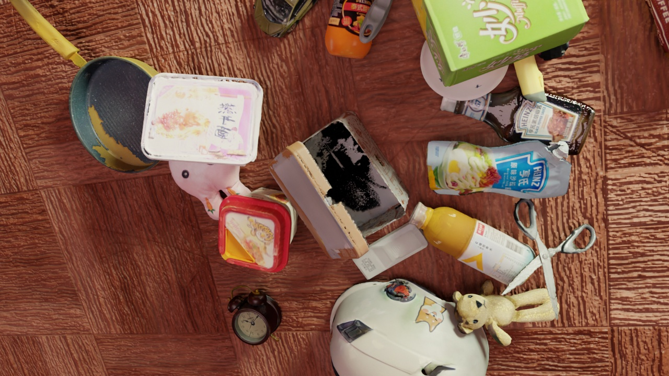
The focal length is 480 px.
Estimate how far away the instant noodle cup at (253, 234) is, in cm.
77.1
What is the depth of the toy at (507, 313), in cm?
72.8
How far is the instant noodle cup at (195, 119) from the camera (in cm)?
74.5
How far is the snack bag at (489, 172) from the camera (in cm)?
67.8
